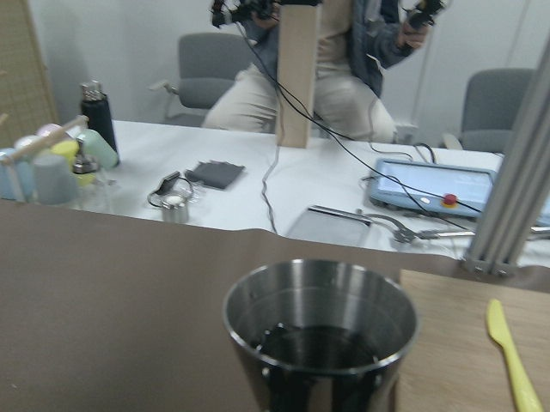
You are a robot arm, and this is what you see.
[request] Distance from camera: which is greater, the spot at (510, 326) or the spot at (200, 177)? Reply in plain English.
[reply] The spot at (200, 177) is further away.
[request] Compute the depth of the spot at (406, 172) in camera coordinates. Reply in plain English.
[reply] Close to 96.8 cm.
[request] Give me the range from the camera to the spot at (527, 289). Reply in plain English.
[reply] It's 53.5 cm away.
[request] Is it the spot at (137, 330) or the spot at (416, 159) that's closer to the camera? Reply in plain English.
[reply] The spot at (137, 330) is closer to the camera.
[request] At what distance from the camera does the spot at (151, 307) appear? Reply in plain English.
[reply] Its depth is about 54.6 cm.
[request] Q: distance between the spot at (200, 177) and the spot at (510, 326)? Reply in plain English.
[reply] About 69.7 cm apart.
